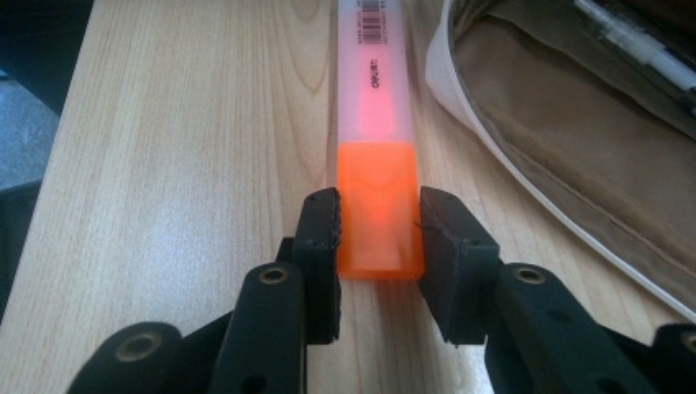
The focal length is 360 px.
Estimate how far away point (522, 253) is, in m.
0.11
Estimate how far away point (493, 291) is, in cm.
7.0
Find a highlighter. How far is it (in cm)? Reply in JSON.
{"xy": [380, 250], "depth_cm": 8.2}
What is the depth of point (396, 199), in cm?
8.8
